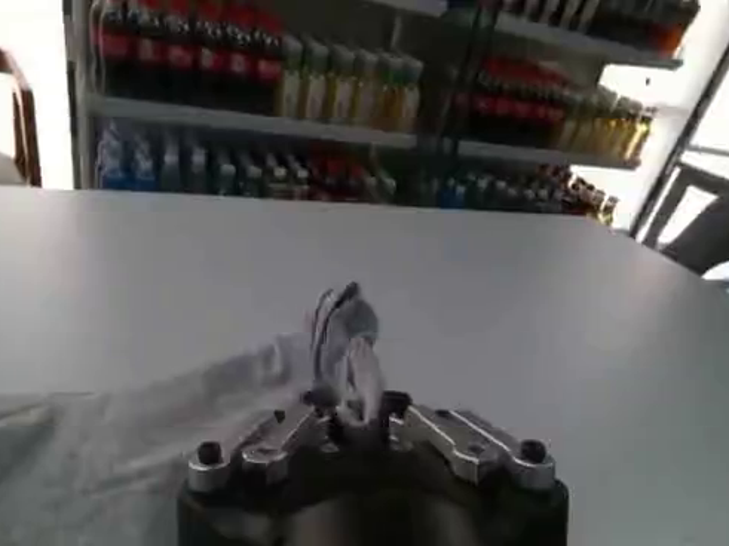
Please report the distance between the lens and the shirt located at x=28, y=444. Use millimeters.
235mm

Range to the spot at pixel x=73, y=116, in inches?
40.0in

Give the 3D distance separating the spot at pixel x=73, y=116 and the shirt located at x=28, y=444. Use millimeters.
1003mm

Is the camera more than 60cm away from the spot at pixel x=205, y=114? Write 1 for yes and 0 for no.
1

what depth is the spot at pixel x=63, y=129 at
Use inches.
61.4in

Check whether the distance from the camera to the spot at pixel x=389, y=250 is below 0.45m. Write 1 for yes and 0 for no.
0

